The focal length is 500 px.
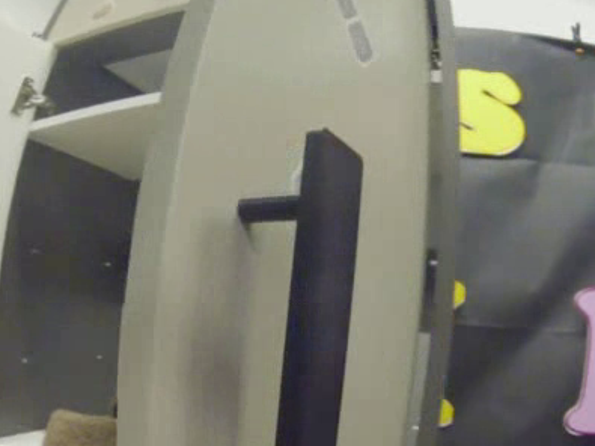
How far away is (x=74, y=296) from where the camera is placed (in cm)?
62.7

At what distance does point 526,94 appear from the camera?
82.4 cm

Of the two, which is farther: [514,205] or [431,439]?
[514,205]

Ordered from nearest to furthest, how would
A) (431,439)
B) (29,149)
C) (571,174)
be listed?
1. (431,439)
2. (29,149)
3. (571,174)

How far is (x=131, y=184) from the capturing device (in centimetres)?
76.1

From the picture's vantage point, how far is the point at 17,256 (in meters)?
0.529

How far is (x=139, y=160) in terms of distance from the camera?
661mm

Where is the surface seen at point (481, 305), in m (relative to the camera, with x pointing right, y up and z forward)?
(0.308, -0.143, 0.761)

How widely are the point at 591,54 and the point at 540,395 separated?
760mm

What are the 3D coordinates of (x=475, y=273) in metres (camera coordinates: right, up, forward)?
(0.299, -0.084, 0.779)

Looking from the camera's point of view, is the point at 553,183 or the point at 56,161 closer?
the point at 56,161

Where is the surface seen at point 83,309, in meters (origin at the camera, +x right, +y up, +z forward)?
(-0.308, -0.127, 0.640)

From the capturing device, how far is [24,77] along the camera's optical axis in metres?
0.523

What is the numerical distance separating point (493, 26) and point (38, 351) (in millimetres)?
1047

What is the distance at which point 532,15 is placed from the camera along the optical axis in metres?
0.861

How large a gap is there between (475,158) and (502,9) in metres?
0.431

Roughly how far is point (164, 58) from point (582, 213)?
70.6 cm

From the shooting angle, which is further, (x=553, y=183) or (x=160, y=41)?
(x=553, y=183)

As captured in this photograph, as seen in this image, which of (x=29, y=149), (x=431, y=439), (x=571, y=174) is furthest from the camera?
(x=571, y=174)

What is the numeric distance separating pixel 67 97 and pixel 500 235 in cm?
71.2

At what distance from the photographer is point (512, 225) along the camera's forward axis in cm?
77.7

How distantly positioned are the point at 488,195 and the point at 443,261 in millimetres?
543

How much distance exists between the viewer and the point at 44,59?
551 millimetres
